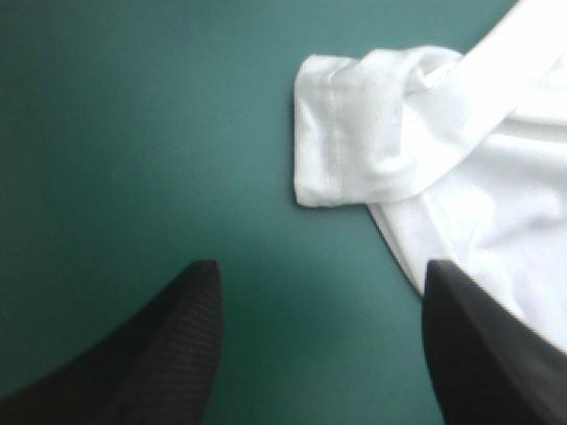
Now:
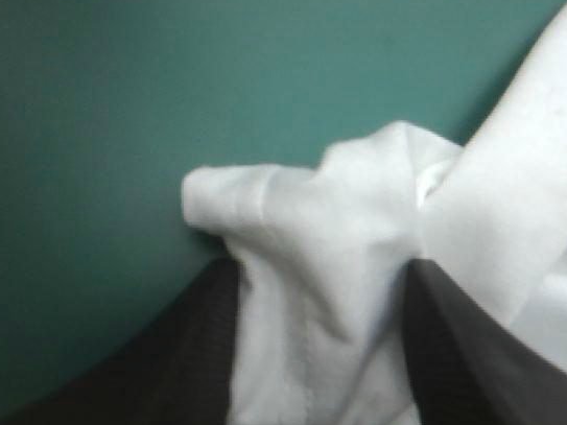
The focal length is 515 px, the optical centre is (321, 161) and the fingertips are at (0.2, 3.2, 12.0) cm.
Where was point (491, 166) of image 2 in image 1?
[466, 70]
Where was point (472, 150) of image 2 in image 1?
[465, 59]
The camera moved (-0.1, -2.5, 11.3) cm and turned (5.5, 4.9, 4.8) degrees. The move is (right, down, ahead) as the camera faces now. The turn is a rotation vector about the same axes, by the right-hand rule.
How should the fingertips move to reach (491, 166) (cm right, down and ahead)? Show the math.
Match in image 1: (466, 70)
Lens distortion: small
Corrected for the turn = (466, 70) rotated by (-5.5, -4.9, -4.8) degrees = (412, 112)
Shift in x = 412 - 491 = -79 px
Pixels from centre = 412 - 321 = 91 px
Depth = (focal length * move right - pixels from centre * move ahead) / shift = (515 * (-0.1) - 91 * 11.3) / (-79) = (-51.5 - 1028.3) / (-79) = -1079.8 / (-79) = 13.7 cm
Right of the camera = (x - centre x) * depth / focal length = (491 - 321) * 13.7 / 515 = 4.5 cm
Down from the camera = (y - centre y) * depth / focal length = (166 - 161) * 13.7 / 515 = 0.1 cm
From the fingertips = (right, down, depth) - fingertips = (4.5, 0.1, 13.7) - (0.2, 3.2, 12.0) = (4.3, -3.1, 1.7) cm
Between the fingers? no
